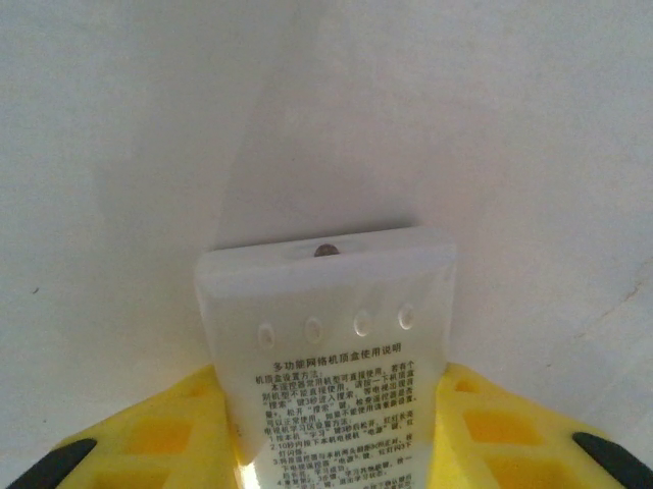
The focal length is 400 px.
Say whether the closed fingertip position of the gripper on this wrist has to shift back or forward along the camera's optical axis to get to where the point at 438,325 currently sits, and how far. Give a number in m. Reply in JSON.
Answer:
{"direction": "back", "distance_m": 0.017}

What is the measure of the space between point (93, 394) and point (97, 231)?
40 mm

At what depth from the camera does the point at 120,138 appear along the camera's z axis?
67mm

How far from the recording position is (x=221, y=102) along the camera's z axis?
68 millimetres

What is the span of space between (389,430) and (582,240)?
0.066 metres

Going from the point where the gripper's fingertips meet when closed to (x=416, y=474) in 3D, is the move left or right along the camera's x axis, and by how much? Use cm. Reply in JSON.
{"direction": "right", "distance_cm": 1.8}

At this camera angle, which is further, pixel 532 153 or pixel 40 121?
pixel 532 153

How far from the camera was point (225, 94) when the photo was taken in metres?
0.067

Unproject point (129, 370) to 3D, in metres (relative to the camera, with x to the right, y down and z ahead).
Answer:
(-0.043, 0.028, 0.087)

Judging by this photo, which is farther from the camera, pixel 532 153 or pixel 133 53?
pixel 532 153

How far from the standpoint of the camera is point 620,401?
135 mm

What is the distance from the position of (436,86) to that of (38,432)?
11.2 centimetres

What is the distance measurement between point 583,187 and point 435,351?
53mm

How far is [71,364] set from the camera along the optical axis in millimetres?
83

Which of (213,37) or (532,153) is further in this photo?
(532,153)

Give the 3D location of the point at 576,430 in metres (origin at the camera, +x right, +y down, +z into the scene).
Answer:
(0.040, 0.030, 0.064)

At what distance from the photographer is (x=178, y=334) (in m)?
0.086

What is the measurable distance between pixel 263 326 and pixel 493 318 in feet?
0.210

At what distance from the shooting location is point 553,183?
0.090m

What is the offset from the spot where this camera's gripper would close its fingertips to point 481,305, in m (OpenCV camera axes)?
(0.037, -0.019, 0.008)

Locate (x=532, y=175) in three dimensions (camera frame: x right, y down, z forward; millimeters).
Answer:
(45, -15, 88)

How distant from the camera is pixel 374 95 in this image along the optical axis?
0.238 feet

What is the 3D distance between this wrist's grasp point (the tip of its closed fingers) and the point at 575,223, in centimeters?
7.1

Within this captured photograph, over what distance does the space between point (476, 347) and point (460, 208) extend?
4.3cm

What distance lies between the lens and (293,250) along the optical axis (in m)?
0.076
